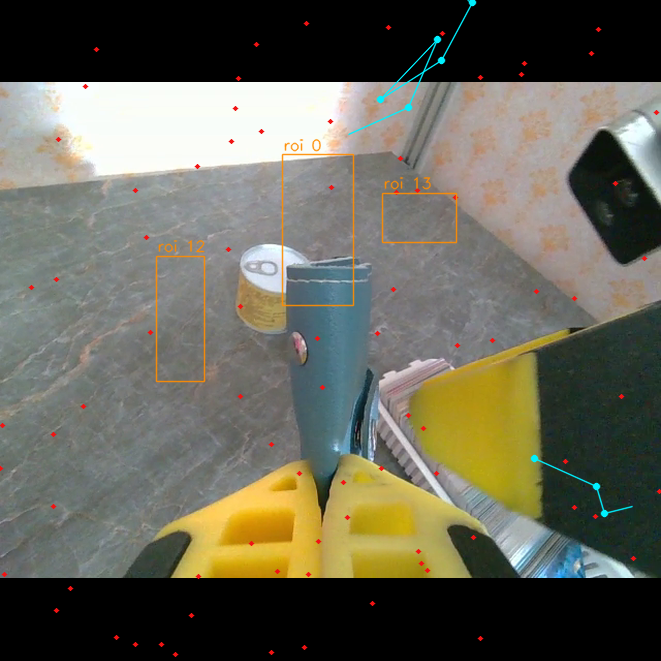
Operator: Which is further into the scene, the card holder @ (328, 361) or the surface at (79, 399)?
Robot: The surface at (79, 399)
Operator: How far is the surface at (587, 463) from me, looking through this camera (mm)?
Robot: Approximately 78 mm
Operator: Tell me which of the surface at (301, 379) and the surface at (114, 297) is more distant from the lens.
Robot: The surface at (114, 297)
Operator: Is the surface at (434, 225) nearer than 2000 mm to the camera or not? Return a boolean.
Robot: True
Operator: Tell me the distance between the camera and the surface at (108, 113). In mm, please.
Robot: Approximately 504 mm
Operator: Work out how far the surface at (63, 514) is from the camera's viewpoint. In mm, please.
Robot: Approximately 285 mm
